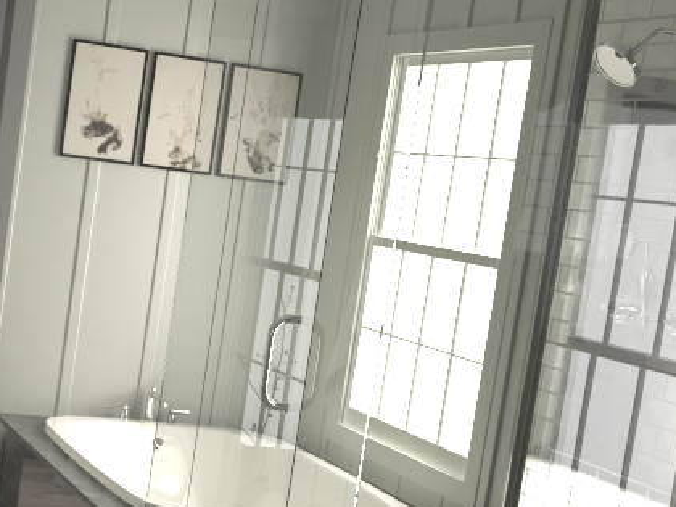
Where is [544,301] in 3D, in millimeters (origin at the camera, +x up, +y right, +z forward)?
(-103, 424, 3130)

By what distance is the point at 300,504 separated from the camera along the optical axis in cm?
320

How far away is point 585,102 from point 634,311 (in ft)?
1.54

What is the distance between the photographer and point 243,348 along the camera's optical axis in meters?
3.57

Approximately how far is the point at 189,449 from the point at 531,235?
47.5 inches

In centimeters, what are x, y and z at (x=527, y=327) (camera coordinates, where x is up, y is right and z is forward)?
(-16, 39, 312)

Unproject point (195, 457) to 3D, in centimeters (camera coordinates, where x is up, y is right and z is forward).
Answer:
(-54, -37, 377)

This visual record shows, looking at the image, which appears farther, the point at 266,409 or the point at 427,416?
the point at 266,409

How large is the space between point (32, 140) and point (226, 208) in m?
1.98

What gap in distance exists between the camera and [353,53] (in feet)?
10.6

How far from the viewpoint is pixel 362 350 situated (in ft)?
9.93

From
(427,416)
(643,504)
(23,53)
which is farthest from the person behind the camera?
(23,53)

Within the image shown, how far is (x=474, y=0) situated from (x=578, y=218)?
1.69 feet

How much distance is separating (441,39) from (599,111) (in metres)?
0.40

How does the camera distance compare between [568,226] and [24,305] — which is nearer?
[568,226]

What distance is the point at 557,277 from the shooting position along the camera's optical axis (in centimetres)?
314

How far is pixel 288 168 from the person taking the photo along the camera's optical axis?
11.3 ft

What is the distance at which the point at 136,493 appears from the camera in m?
4.40

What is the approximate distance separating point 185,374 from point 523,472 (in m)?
1.10

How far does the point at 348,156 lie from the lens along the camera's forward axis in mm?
3184

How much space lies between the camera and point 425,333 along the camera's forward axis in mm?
3011

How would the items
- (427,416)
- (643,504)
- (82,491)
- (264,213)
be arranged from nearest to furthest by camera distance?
(427,416) → (643,504) → (264,213) → (82,491)

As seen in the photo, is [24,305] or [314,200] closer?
[314,200]
